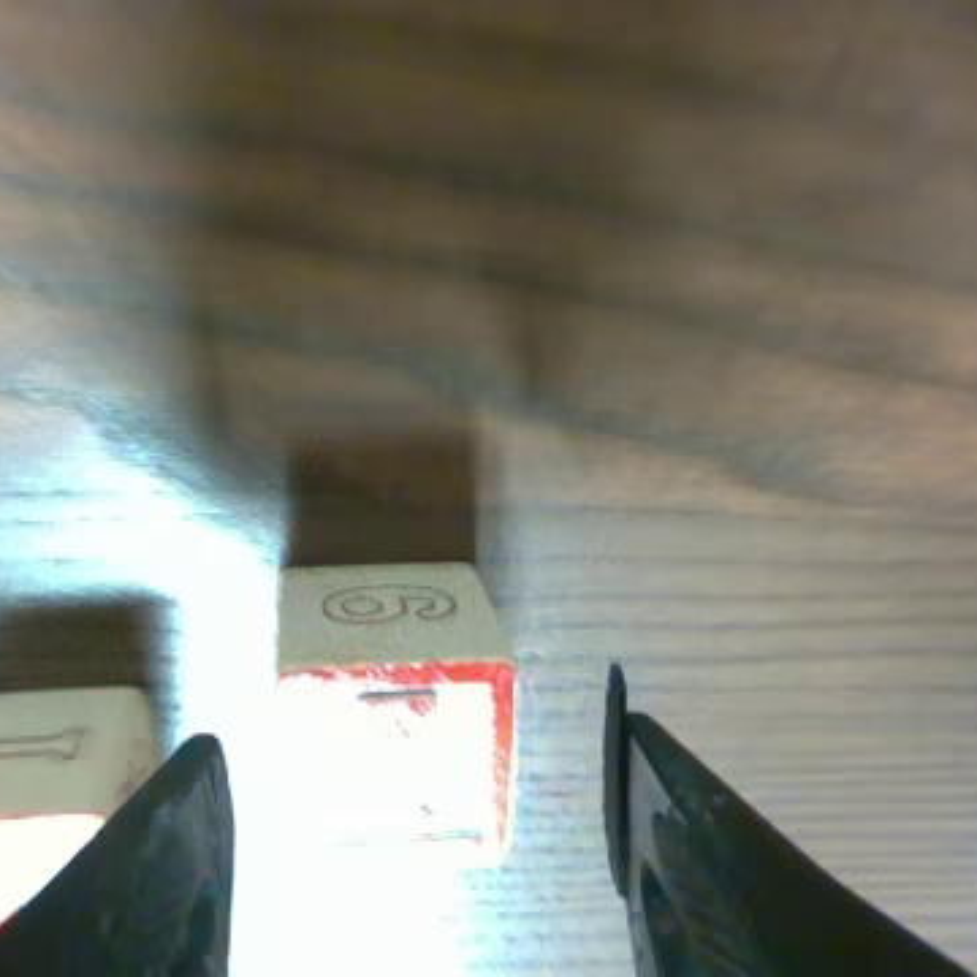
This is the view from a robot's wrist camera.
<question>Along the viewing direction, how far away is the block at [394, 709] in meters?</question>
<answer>About 0.103 metres.</answer>
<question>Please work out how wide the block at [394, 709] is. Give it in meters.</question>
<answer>It's about 0.028 metres across.</answer>
